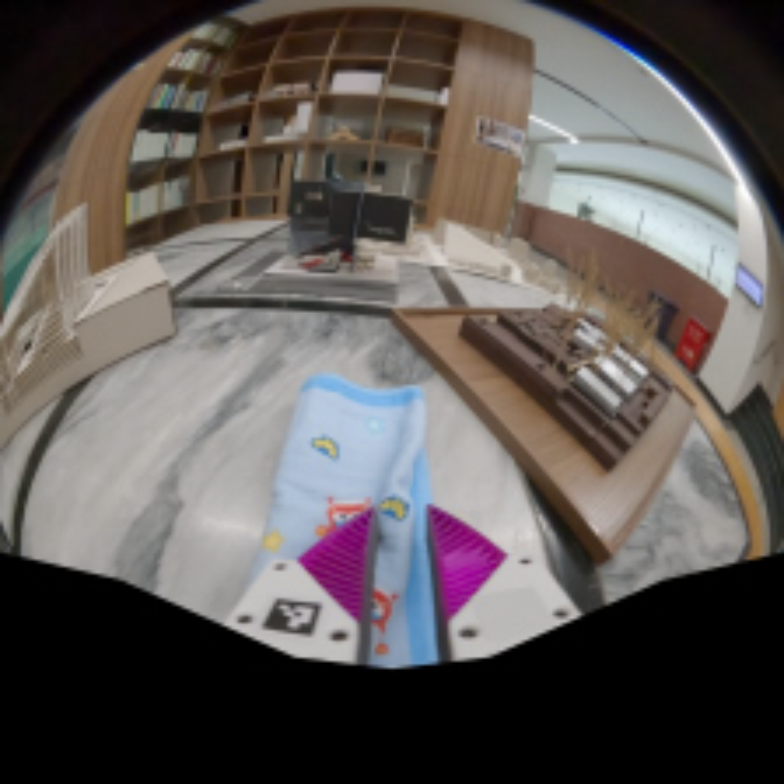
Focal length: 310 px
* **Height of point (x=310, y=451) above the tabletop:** 18 mm
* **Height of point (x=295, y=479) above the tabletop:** 17 mm
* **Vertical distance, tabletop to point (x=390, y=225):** 128 mm
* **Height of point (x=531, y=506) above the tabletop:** 0 mm
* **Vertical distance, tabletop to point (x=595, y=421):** 27 mm
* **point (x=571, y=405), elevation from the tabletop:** 24 mm
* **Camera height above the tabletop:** 203 mm
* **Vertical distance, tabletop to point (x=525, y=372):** 27 mm
